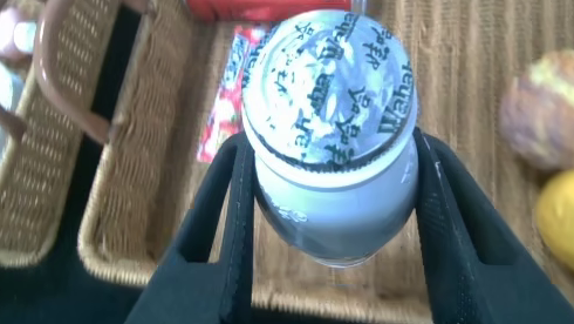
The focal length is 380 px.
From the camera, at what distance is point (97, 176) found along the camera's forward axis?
0.26 m

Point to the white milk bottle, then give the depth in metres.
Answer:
(330,134), 0.074 metres

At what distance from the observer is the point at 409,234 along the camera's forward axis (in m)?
0.27

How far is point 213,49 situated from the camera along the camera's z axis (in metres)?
0.35

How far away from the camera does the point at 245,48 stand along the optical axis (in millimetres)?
326

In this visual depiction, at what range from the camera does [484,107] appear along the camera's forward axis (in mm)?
290

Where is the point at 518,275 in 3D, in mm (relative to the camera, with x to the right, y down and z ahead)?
(45, 22, 71)

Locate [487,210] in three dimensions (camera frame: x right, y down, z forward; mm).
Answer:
(46, 11, 85)

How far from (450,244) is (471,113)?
0.789 ft

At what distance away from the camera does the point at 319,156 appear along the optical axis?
0.243ft

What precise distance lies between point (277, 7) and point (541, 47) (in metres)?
0.22

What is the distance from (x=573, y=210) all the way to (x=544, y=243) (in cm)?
5.1

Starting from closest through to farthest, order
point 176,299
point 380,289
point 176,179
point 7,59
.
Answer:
point 176,299 < point 380,289 < point 176,179 < point 7,59

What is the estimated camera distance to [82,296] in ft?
1.02

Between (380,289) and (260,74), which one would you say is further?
(380,289)

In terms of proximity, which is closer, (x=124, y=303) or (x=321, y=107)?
(x=321, y=107)

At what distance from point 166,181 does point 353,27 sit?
0.27 metres

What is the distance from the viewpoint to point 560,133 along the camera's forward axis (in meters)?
0.21
